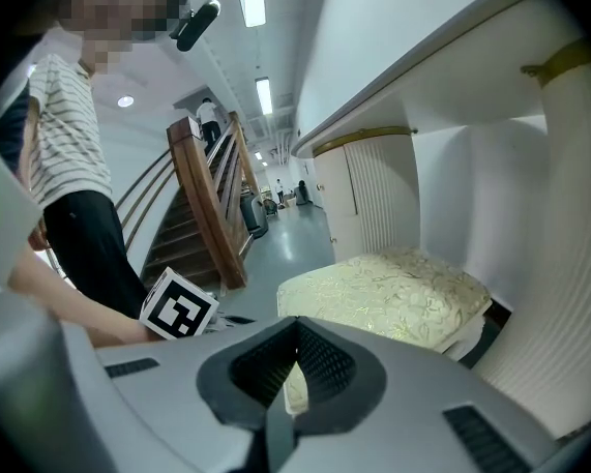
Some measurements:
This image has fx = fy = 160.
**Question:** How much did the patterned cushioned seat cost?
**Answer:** I can't tell its price.

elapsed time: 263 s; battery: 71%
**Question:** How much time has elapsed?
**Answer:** 263 seconds.

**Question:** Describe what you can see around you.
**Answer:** I'm in an indoor space with a wooden staircase on the left and a long corridor with a shiny floor and ceiling lights ahead. On the right is a cream piece of furniture with fluted, column-like sides and gold trim, with a patterned cushioned seat in front of it. A person in a striped top stands close by on the left, and other people are farther away.

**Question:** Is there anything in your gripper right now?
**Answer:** No, I don't see anything held in my gripper.

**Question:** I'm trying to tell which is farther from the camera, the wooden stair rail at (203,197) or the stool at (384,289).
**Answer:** wooden stair rail

